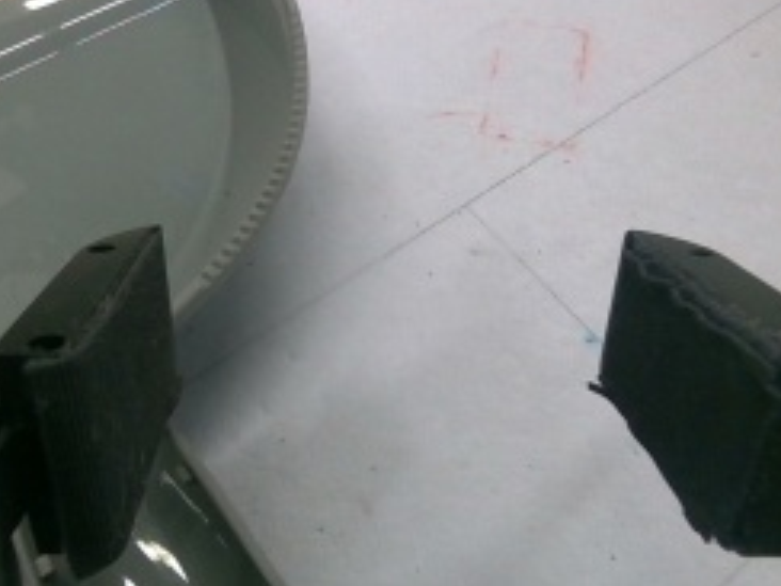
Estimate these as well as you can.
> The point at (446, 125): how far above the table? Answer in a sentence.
Measured up from the table, the point at (446, 125) is at 0.0 cm.
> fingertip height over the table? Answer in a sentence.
The tool tip's height over the table is 3.8 cm.
